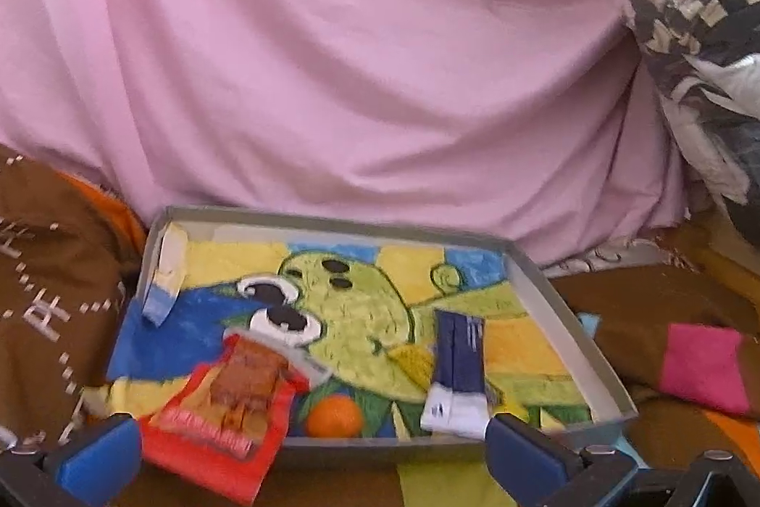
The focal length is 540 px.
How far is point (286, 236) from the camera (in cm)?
50.0
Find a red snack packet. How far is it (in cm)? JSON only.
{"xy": [228, 413], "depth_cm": 29.4}
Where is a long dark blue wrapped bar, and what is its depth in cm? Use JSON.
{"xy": [456, 369], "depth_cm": 36.3}
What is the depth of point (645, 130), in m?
0.546
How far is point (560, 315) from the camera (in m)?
0.449
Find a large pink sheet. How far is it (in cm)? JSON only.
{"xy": [272, 6], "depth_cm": 43.7}
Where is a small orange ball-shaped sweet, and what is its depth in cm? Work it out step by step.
Position in the image: (335, 416)
Endpoints: (306, 416), (362, 416)
Apparent span = 362 − 306 = 56 px
Actual span ≈ 3.2 cm
Depth = focal length × actual span / apparent span = 540 × 3.2 / 56 = 30.9 cm
